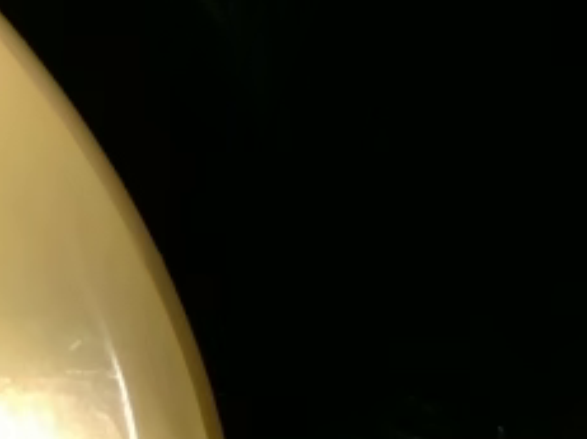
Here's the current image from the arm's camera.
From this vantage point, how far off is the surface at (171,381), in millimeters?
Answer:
93
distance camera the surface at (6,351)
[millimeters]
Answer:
95
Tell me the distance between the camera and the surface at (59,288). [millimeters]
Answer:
94
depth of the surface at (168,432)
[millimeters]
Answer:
94
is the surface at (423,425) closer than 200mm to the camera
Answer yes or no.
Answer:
Yes
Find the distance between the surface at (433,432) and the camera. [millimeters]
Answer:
99
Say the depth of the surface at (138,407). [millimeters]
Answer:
95
